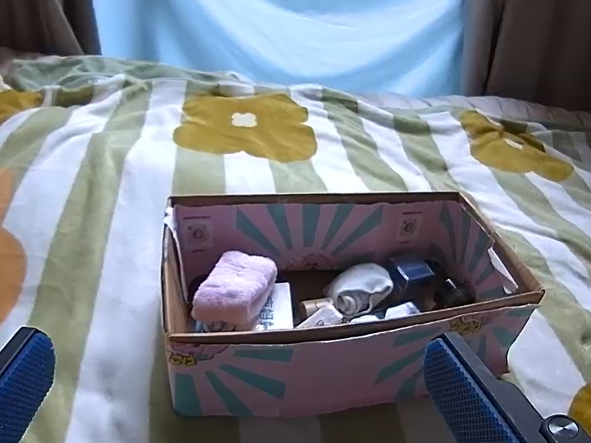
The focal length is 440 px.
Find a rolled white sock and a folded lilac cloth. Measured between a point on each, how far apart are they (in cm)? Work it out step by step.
Rolled white sock: at (359, 286), depth: about 40.1 cm
Folded lilac cloth: at (233, 286), depth: about 36.0 cm
Offset across the image: about 11.8 cm
Depth offset = 40.1 - 36.0 = 4.1 cm
Distance = sqrt(offset across the image^2 + depth offset^2) = sqrt(11.8^2 + 4.1^2) = 12.5 cm
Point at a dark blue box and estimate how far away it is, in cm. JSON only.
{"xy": [415, 275], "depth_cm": 42.7}
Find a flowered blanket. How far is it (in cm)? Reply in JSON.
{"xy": [69, 199], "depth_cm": 51.3}
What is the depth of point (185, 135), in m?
0.737
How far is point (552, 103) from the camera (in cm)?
103.5
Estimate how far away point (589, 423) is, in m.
0.283
